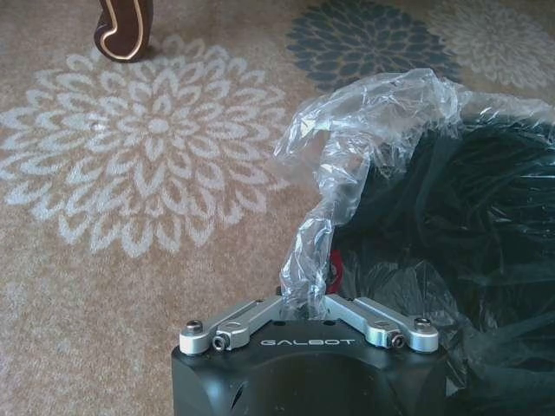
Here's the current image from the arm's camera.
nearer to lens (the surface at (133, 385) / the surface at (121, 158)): the surface at (133, 385)
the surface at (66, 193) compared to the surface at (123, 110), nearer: the surface at (66, 193)
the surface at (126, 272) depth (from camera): 430 millimetres
